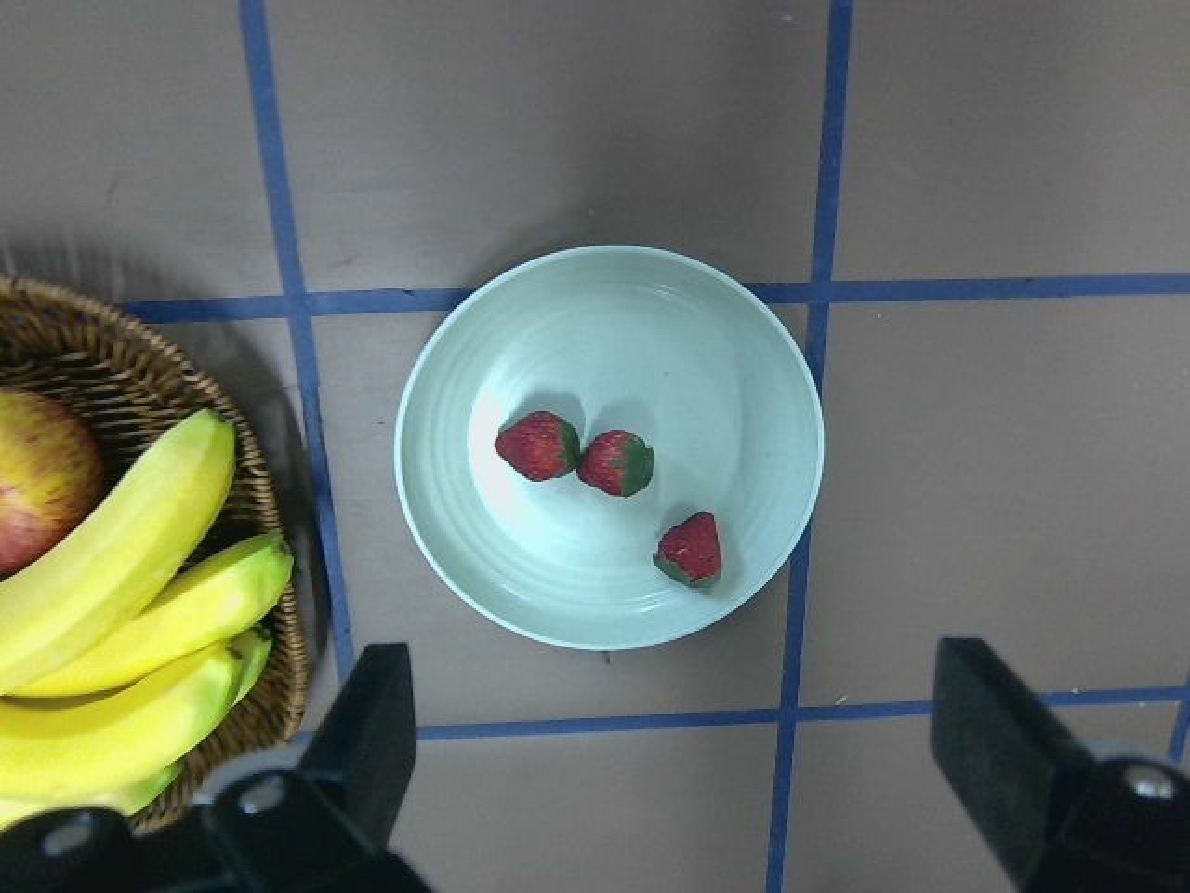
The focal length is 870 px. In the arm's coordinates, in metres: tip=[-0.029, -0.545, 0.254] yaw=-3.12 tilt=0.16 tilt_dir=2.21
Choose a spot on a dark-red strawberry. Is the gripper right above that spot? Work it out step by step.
Dark-red strawberry: at (540, 445)
Going straight down, the gripper lands at: (595, 347)
Gap right in the image ~ -0.027 m
Gap up in the image ~ -0.036 m
Image right, in the arm's axes = (cos(yaw), sin(yaw)) = (cos(-3.12), sin(-3.12)) = (-1.000, -0.022)
Image up, in the arm's axes = (-sin(yaw), cos(yaw)) = (0.022, -1.000)
Move = gap right * image right + gap up * image up = -0.027 * (-1.000, -0.022) + (-0.036) * (0.022, -1.000) = (0.026, 0.037) m
Goal = tip + move = (-0.029, -0.545) + (0.026, 0.037) = (-0.003, -0.508) m
Distance to move = sqrt(0.026**2 + 0.037**2) = 0.045 m
Lined up (within 0.02 m)? 0.045 >= 0.02, so no
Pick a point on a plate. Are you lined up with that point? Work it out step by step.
Plate: at (646, 343)
Going straight down, the gripper lands at: (595, 347)
Gap right in the image ~ 0.023 m
Gap up in the image ~ 0.001 m
Image right, in the arm's axes = (cos(yaw), sin(yaw)) = (cos(-3.12), sin(-3.12)) = (-1.000, -0.022)
Image up, in the arm's axes = (-sin(yaw), cos(yaw)) = (0.022, -1.000)
Move = gap right * image right + gap up * image up = 0.023 * (-1.000, -0.022) + 0.001 * (0.022, -1.000) = (-0.023, -0.002) m
Goal = tip + move = (-0.029, -0.545) + (-0.023, -0.002) = (-0.052, -0.547) m
Distance to move = sqrt((-0.023)**2 + (-0.002)**2) = 0.023 m
Lined up (within 0.02 m)? 0.023 >= 0.02, so no
